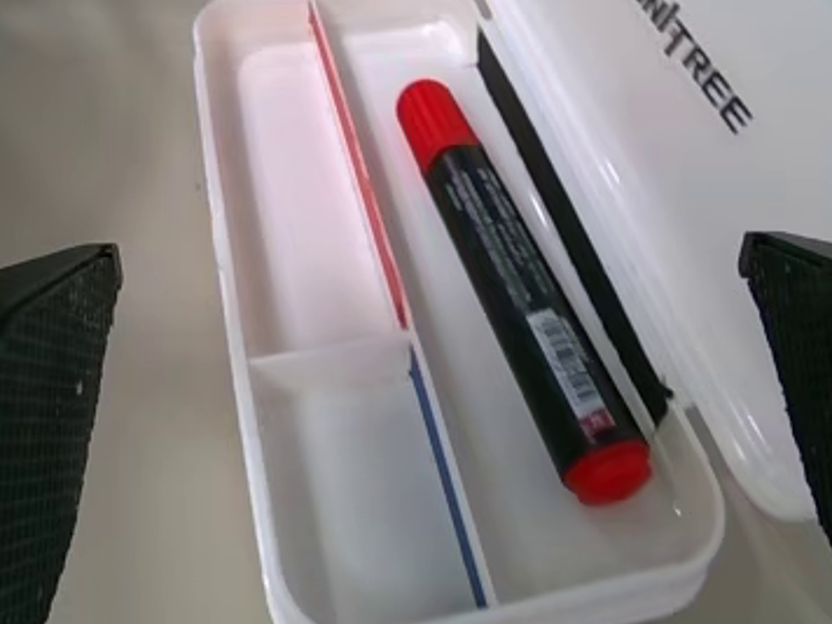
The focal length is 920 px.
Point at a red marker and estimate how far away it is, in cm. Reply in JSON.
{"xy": [599, 452], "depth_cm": 15.8}
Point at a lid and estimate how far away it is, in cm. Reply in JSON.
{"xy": [725, 50], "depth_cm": 16.0}
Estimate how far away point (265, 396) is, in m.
0.178
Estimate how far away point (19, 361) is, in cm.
7.3
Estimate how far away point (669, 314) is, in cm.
17.8
